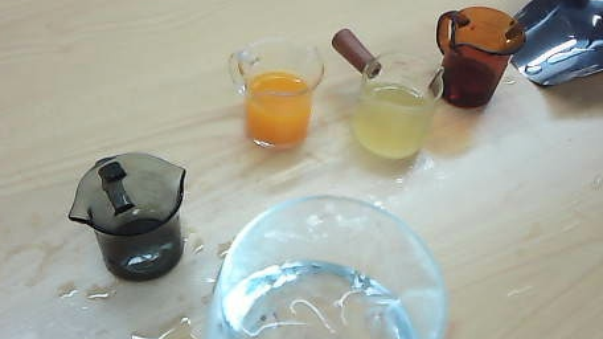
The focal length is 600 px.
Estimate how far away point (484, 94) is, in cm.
49.6
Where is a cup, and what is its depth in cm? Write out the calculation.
Pixel: (130, 215)
Opposite edges: (124, 278), (128, 153)
Apparent size = √((128 - 124)² + (278 - 153)²) = 125 px
Actual size ≈ 7.7 cm
Distance from the camera = focal length · actual size / apparent size = 600 · 7.7 / 125 = 37.0 cm
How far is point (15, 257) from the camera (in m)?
0.378
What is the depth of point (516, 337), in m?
0.387
